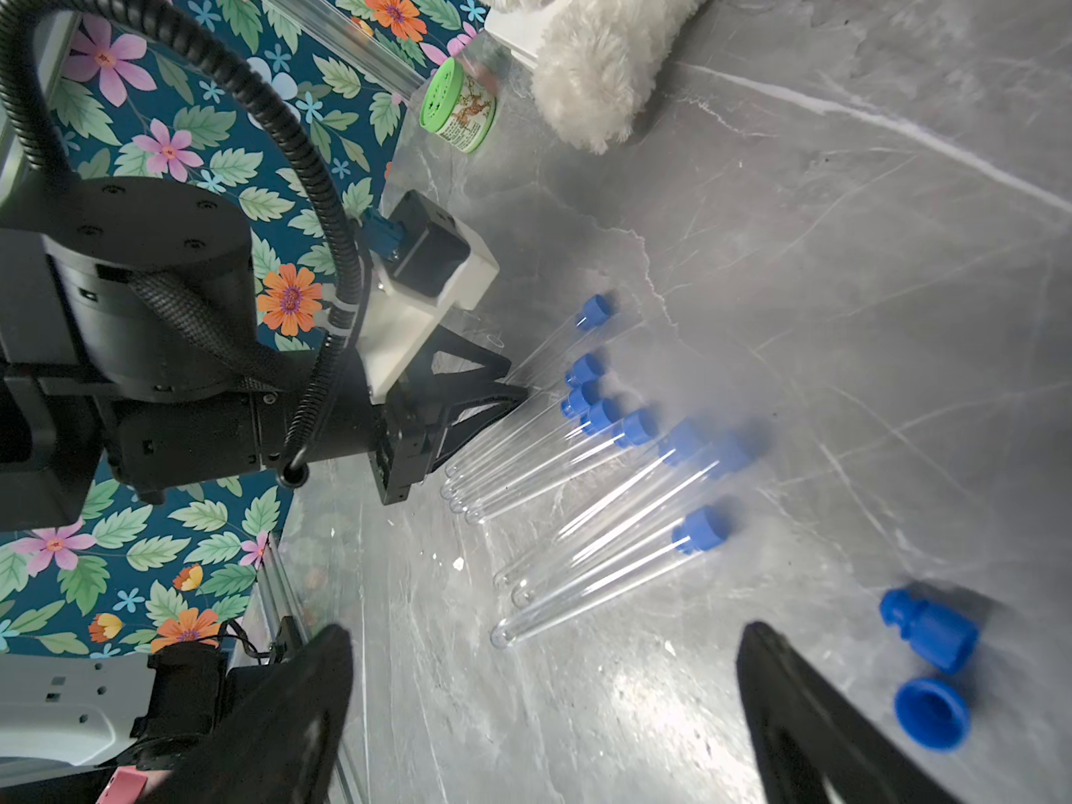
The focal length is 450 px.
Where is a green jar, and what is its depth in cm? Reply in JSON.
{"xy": [459, 104], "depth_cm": 43.6}
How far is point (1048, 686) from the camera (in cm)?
11.8
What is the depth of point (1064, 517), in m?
0.122
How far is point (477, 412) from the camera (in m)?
0.345
